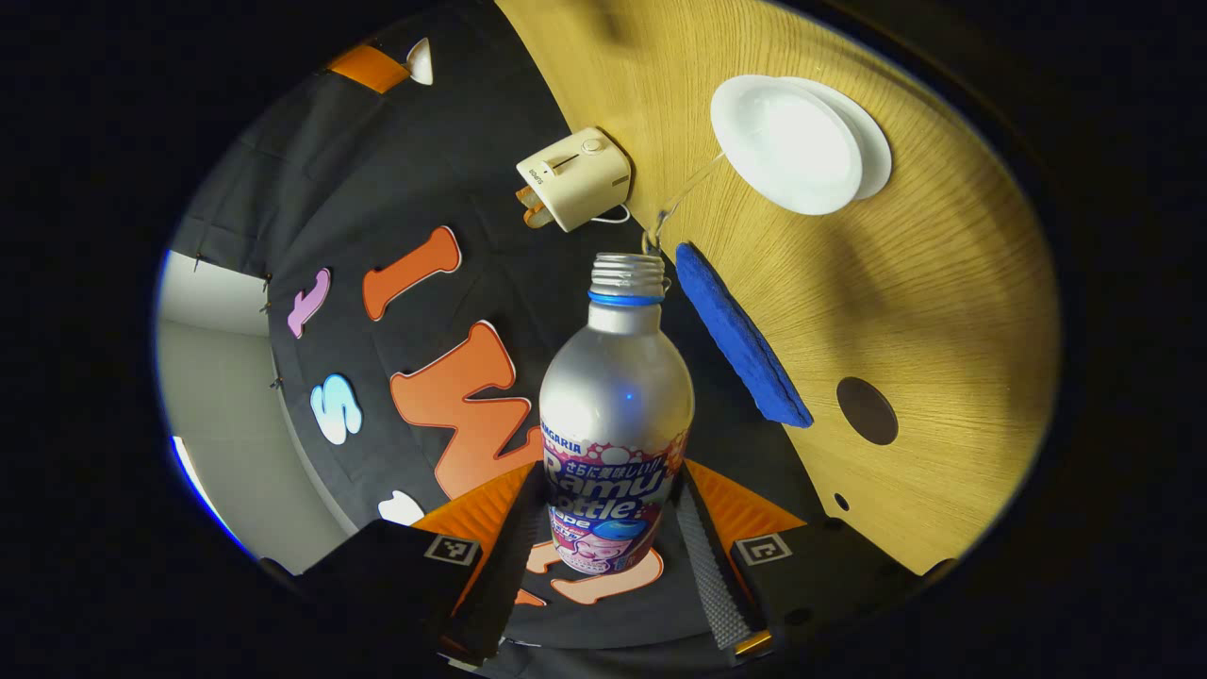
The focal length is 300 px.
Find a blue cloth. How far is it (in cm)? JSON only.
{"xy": [735, 333], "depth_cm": 41.0}
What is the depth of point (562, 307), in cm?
59.2
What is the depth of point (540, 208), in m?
0.48
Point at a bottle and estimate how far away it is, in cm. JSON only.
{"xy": [618, 399], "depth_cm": 8.9}
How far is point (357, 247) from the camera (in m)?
0.53
